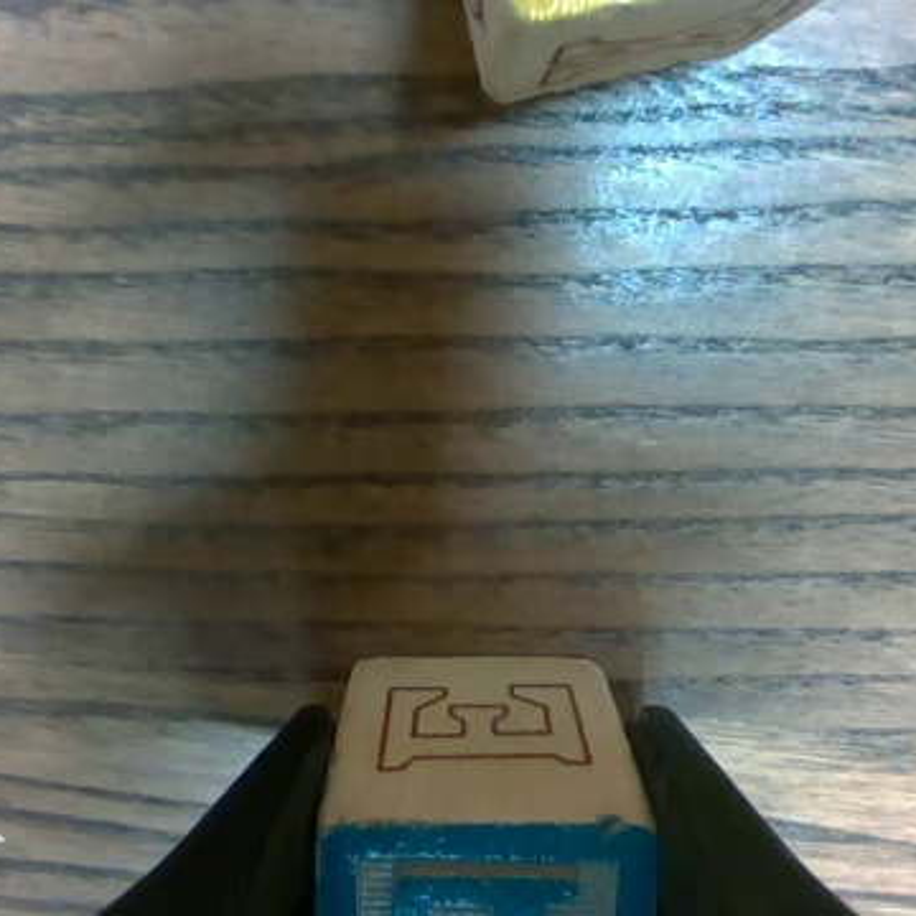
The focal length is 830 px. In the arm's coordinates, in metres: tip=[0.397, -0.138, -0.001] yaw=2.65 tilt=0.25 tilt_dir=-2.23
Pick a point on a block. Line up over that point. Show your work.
Block: pixel (487, 818)
Where the gripper would land: (469, 753)
Error right in the picture ~ 0.001 m
Error up in the picture ~ 0.007 m, ignoring height (the point only appears below the landing spot because of the viewpoint)
Picture right, in the arm's axes = (cos(yaw), sin(yaw)) = (cos(2.65), sin(2.65)) = (-0.882, 0.472)
Picture up, in the arm's axes = (-sin(yaw), cos(yaw)) = (-0.472, -0.882)
Move = error right * picture right + error up * picture up = 0.001 * (-0.882, 0.472) + 0.007 * (-0.472, -0.882) = (-0.004, -0.006) m
Target = tip + move = (0.397, -0.138) + (-0.004, -0.006) = (0.393, -0.144) m
Length of the move = sqrt((-0.004)**2 + (-0.006)**2) = 0.007 m
Lined up before moving (within 0.02 m)? 0.007 < 0.02, so yes
